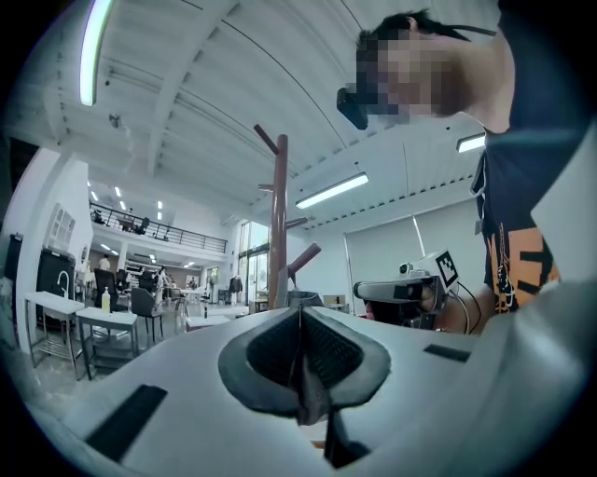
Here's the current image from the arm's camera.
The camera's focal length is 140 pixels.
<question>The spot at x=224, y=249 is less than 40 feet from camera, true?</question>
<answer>yes</answer>
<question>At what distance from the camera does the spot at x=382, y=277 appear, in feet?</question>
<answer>10.2</answer>
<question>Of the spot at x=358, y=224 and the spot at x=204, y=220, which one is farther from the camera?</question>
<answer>spot at x=204, y=220</answer>
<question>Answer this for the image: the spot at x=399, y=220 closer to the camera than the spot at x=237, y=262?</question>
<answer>yes</answer>
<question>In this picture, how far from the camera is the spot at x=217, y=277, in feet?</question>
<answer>16.3</answer>
